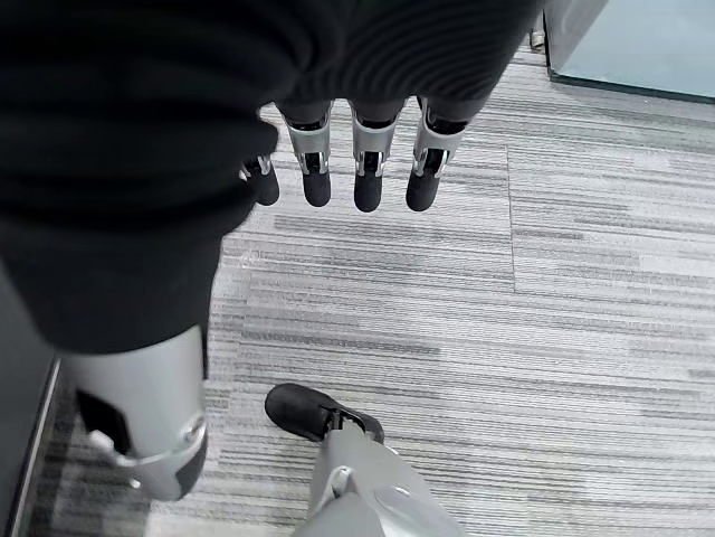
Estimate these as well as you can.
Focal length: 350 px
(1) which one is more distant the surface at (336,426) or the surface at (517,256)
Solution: the surface at (517,256)
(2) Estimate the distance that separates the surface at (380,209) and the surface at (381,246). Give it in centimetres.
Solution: 7.1 centimetres
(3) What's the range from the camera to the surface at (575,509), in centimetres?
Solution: 49.6 centimetres
